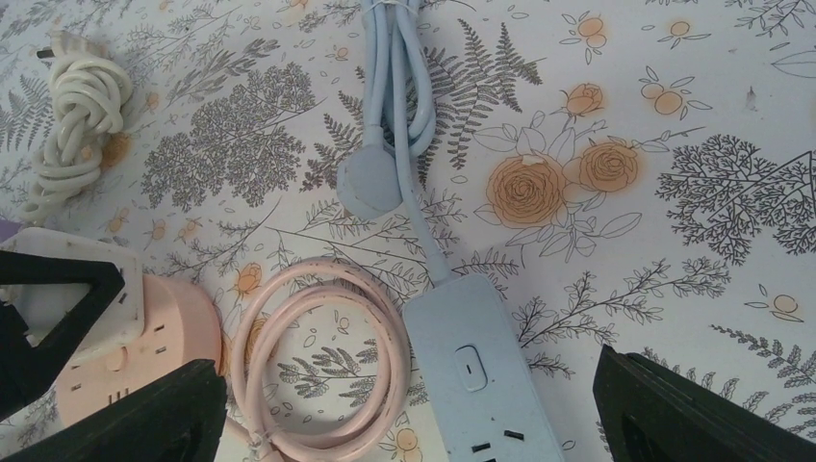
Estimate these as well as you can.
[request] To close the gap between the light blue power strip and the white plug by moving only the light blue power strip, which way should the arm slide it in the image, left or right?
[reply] left
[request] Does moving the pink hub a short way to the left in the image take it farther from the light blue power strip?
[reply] yes
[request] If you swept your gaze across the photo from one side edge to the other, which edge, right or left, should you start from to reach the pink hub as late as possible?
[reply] right
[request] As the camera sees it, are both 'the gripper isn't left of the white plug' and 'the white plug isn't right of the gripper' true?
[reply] yes
